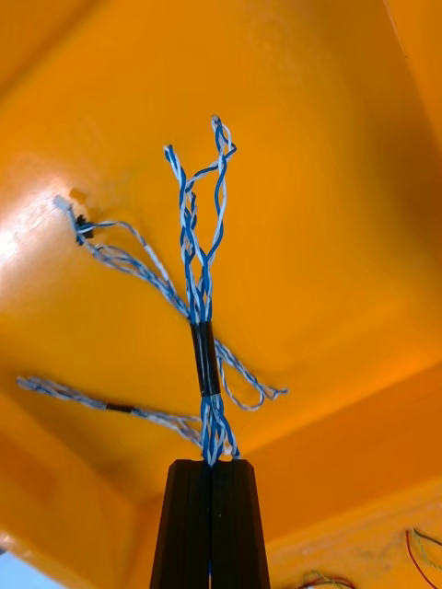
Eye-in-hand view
> Please report the distance between the lens and the spot at (180, 84).
Estimated at 16.6 centimeters.
> Compute the depth of the spot at (303, 247) in camera coordinates.
19.9 centimeters, roughly.
> I'm wondering how far the spot at (46, 57) is from the spot at (35, 203).
6.8 centimeters or so.
> Of the spot at (168, 394) and the spot at (268, 246), which is a longer way from the camera?
My answer is the spot at (168, 394).
> The spot at (35, 203) — depth?
Roughly 19.0 centimeters.
> depth of the spot at (137, 553)
Maybe 26.4 centimeters.
